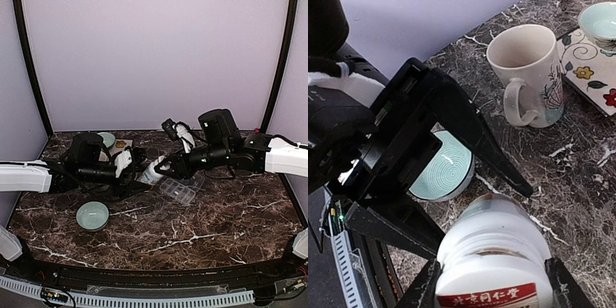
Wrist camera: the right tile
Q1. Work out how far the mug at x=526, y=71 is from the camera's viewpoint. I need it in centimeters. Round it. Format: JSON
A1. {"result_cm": 29}

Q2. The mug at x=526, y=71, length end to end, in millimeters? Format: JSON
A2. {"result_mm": 154}

